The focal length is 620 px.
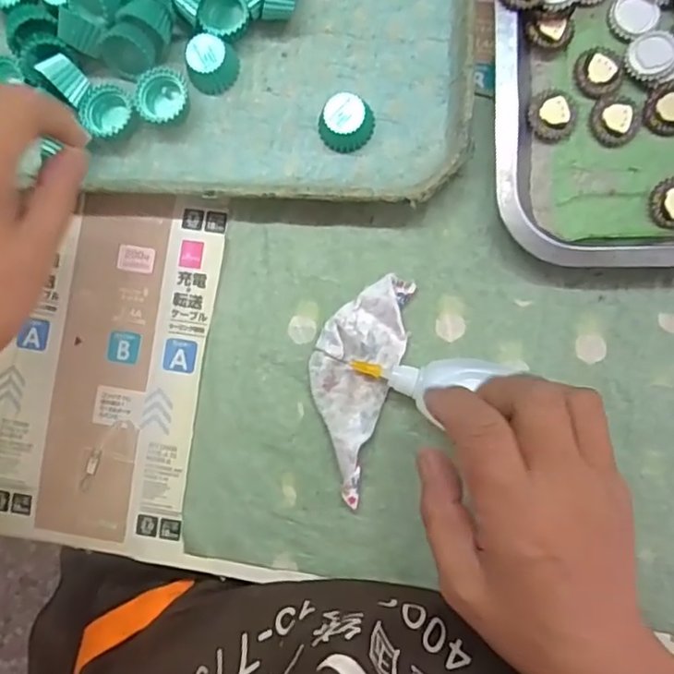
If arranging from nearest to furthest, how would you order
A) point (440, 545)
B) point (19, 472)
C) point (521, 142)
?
point (440, 545)
point (521, 142)
point (19, 472)

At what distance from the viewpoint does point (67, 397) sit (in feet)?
1.25

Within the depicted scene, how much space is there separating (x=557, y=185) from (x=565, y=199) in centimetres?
1.0

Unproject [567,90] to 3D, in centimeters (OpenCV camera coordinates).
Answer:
(13.4, -14.4, 35.9)

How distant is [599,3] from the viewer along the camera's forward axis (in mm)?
359

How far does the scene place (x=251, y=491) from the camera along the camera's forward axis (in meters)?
0.37

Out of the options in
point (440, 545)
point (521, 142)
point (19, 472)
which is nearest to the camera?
point (440, 545)

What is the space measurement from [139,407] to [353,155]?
0.20 metres

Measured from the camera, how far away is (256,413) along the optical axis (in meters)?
0.37

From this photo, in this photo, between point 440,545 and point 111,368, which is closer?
point 440,545

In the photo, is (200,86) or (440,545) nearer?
(440,545)

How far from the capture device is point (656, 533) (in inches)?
13.83

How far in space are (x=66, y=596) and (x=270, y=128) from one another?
35.4 centimetres

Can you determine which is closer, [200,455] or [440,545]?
[440,545]

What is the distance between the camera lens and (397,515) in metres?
0.36

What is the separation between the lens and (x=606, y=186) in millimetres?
355

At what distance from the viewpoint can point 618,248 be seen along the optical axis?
1.109 ft

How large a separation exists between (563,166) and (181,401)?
26.6cm

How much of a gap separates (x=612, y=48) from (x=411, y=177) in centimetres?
13.8

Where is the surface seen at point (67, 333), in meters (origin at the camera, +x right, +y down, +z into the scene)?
(-0.168, -0.002, 0.385)

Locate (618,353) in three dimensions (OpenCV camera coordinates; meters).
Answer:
(0.162, 0.009, 0.356)

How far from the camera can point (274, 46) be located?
375 mm

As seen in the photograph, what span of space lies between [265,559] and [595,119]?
0.32 m
